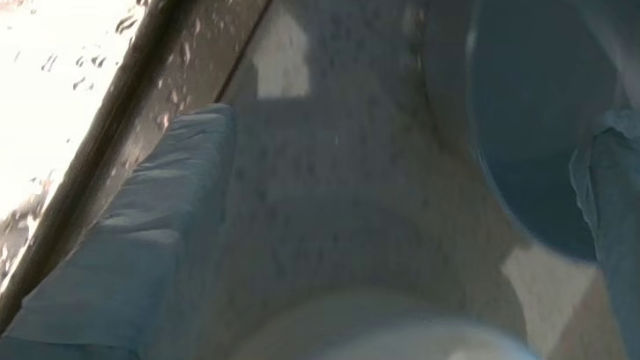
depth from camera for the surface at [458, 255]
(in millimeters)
208
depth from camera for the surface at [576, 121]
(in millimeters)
213
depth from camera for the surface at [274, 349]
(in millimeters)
187
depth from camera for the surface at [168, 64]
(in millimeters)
355
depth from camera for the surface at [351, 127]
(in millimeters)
184
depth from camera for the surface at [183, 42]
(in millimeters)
354
